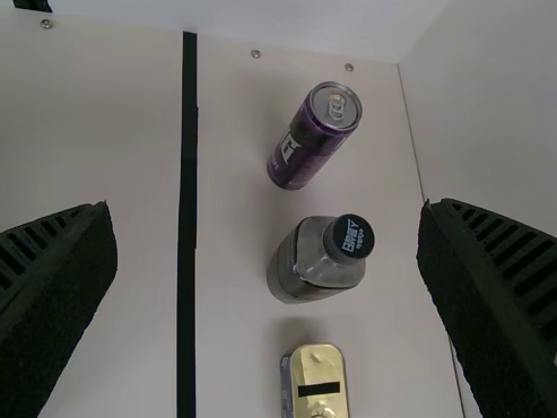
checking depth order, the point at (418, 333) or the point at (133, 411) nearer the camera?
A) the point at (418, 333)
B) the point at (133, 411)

B

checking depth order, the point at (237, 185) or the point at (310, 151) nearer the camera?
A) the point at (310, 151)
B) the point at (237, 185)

A

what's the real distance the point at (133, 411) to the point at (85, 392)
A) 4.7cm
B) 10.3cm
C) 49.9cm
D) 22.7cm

A

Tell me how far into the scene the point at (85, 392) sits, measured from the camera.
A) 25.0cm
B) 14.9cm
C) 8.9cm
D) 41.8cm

D

